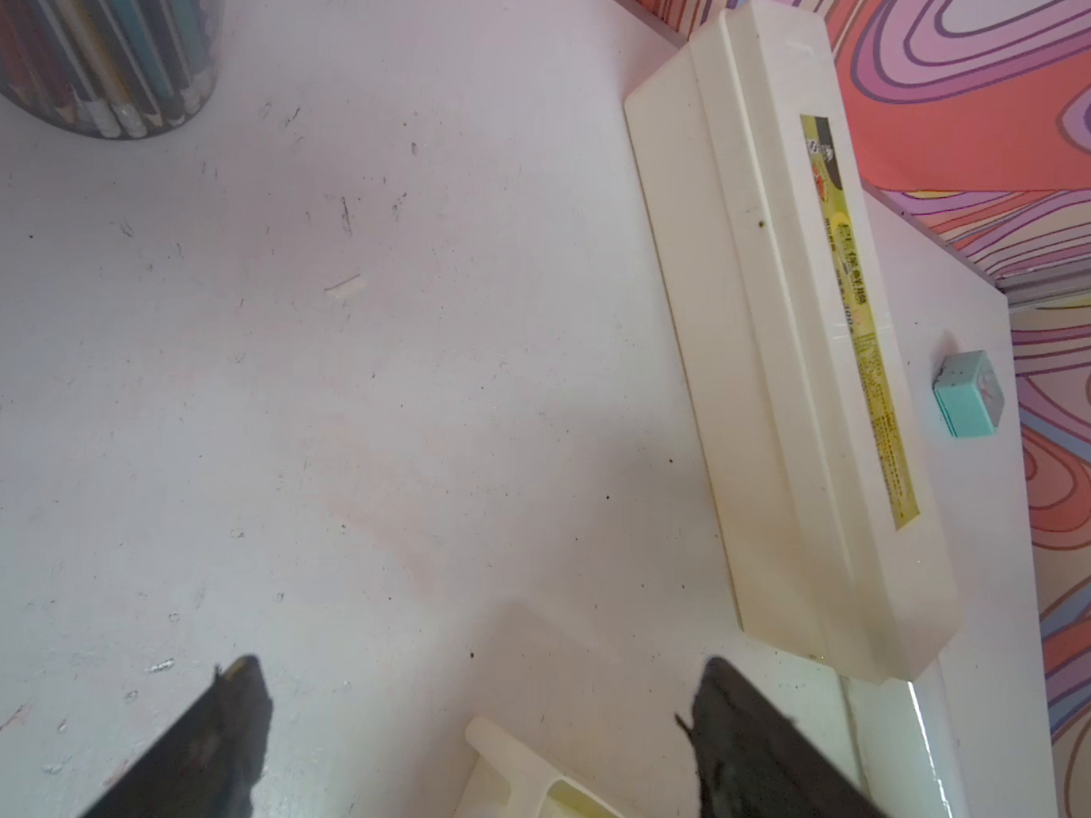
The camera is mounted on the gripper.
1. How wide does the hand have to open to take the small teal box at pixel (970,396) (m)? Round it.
~0.06 metres.
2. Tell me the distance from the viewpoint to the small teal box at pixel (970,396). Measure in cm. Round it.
~49 centimetres.
